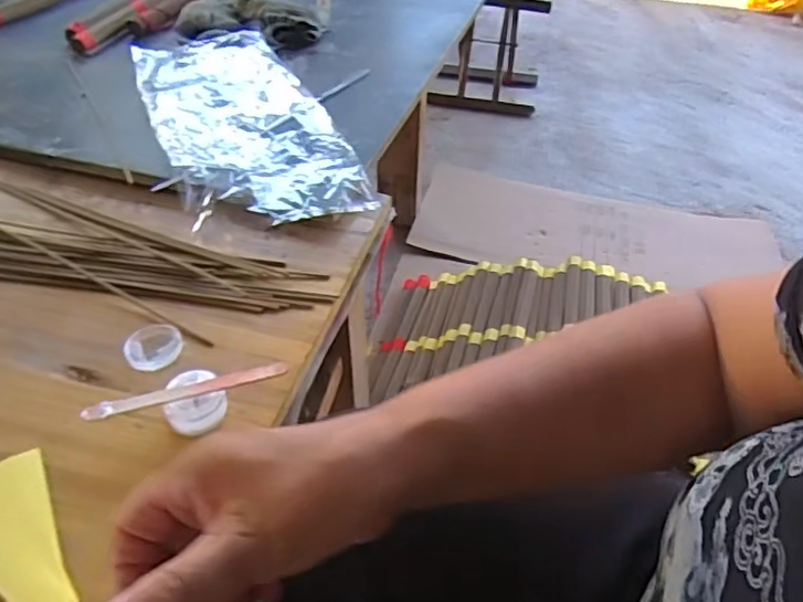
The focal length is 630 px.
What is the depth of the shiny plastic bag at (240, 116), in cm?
68.7
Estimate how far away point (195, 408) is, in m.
0.406
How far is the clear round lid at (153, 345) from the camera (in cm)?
46.2
